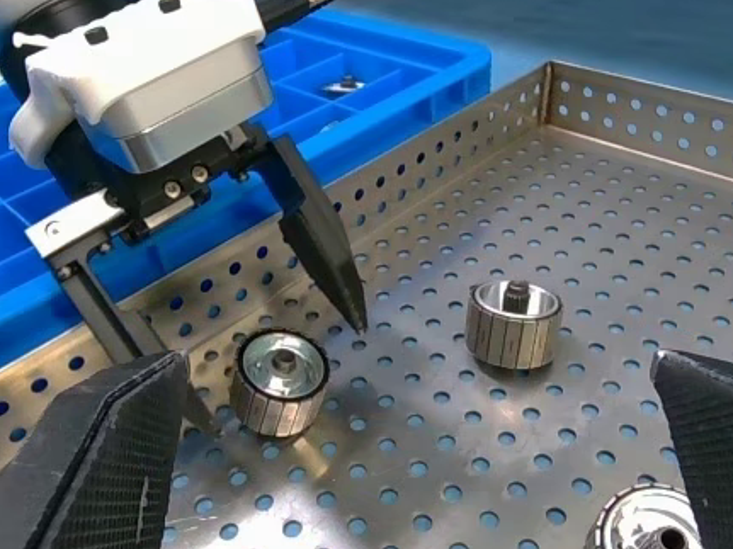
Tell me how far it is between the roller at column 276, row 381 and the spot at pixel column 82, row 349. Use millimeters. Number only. 72
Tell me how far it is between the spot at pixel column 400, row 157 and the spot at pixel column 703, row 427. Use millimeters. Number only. 254
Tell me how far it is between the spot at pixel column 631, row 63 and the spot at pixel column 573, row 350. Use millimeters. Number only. 297
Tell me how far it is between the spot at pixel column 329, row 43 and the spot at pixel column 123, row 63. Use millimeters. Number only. 331
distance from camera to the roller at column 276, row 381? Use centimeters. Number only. 24
